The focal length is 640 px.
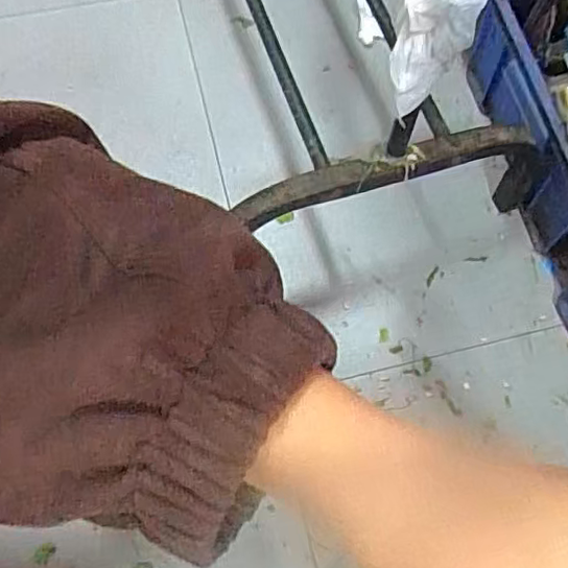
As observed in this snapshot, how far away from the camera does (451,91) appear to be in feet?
2.787

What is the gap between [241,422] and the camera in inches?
6.50

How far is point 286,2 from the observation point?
90.9cm

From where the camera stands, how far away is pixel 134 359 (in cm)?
16.1

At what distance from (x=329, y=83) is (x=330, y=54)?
4.8 centimetres

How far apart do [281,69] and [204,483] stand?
54.2cm

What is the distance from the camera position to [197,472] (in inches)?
6.61

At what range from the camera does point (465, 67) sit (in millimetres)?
819

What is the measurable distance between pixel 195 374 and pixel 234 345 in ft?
0.044

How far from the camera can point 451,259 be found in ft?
2.517

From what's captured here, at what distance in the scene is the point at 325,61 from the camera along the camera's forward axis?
855 mm

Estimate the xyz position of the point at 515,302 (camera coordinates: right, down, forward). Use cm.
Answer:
(27.0, 2.1, 74.3)

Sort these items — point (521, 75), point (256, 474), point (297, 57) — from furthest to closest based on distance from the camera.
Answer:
point (297, 57)
point (521, 75)
point (256, 474)

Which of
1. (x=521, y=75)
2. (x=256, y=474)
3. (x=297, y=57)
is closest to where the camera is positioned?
(x=256, y=474)

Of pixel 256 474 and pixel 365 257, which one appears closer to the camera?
pixel 256 474

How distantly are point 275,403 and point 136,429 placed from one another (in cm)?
3.6

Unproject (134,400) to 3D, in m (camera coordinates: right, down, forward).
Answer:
(-0.038, 0.030, 0.165)

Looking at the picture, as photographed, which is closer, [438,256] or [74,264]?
[74,264]

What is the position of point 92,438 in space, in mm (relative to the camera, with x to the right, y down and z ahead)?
(-49, 39, 166)

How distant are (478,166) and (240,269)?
66.9cm

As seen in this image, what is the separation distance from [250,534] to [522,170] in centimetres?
49.7

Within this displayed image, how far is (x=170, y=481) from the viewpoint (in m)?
0.170
